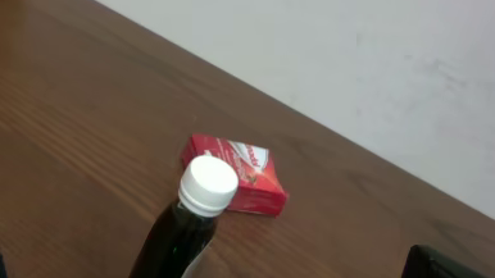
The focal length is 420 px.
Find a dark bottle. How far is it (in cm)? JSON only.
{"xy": [182, 232], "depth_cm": 22.9}
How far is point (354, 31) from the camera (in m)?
0.561
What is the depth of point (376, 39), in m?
0.554
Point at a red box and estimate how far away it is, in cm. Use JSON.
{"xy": [262, 196], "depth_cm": 37.6}
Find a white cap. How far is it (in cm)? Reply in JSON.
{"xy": [208, 187], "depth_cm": 21.7}
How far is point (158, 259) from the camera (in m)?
0.241
